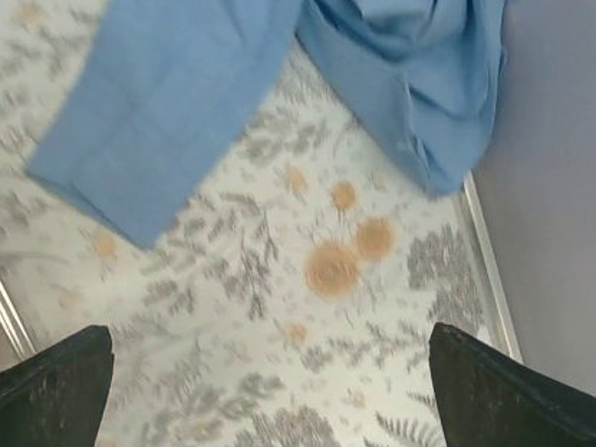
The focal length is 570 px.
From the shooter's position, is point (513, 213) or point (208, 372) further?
point (513, 213)

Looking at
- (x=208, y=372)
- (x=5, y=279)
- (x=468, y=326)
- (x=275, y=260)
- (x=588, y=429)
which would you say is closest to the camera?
(x=588, y=429)

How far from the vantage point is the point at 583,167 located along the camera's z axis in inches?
15.31

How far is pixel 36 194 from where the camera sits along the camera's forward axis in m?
0.350

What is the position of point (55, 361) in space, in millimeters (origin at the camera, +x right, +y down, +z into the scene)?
(-49, 28, 110)

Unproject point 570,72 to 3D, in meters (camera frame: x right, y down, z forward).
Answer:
(0.178, -0.098, 0.382)

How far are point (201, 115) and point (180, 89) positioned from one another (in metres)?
0.022

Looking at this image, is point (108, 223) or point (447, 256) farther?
point (447, 256)

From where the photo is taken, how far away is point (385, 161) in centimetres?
42.8

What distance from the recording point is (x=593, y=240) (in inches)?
15.55

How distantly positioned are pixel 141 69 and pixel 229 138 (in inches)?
2.83

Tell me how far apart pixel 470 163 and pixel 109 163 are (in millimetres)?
261

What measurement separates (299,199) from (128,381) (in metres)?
0.169

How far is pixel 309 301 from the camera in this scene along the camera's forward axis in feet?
1.300

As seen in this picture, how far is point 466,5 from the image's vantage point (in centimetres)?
41.9

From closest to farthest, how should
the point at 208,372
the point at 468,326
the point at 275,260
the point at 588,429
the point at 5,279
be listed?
1. the point at 588,429
2. the point at 5,279
3. the point at 208,372
4. the point at 275,260
5. the point at 468,326

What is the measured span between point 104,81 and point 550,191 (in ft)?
1.053

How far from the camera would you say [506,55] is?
0.427 metres

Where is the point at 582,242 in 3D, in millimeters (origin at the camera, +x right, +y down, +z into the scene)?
(200, 14, 404)

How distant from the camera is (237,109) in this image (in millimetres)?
389

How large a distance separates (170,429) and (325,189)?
7.73 inches

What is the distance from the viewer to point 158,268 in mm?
367

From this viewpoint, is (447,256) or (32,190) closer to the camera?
(32,190)
